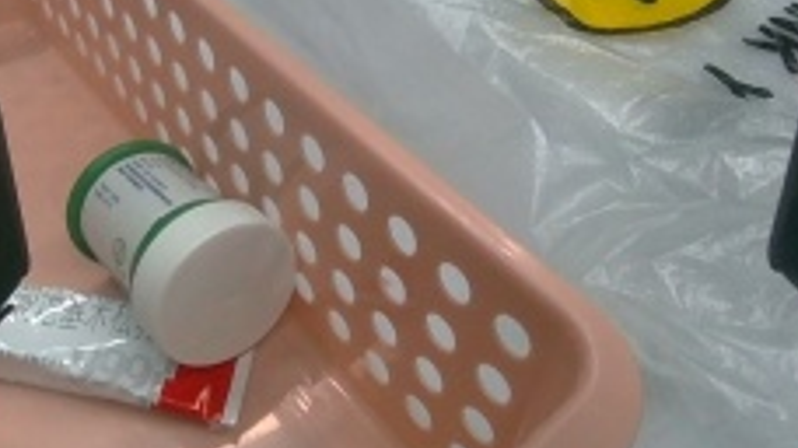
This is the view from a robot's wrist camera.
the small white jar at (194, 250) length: 2.5 in.
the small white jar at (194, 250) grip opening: 1.2 in.
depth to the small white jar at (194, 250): 6.8 in.
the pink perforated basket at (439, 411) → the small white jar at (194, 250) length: 2.6 in.
